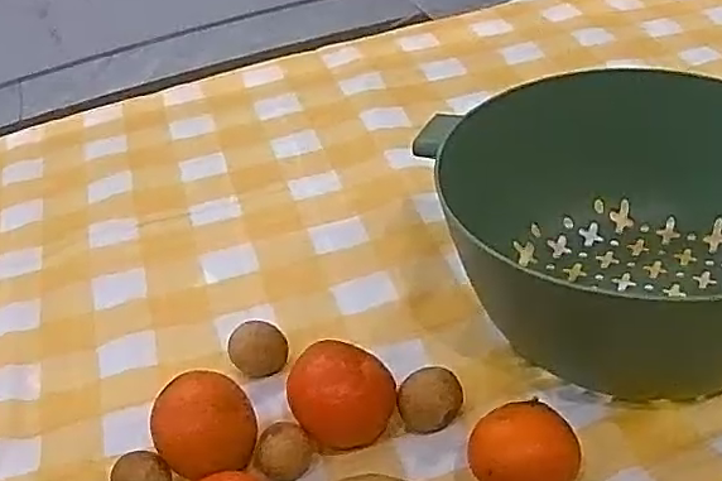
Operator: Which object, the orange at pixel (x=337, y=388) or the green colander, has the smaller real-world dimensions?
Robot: the orange
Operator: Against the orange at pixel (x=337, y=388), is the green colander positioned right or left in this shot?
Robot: right
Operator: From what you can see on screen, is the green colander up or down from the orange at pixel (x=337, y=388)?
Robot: up
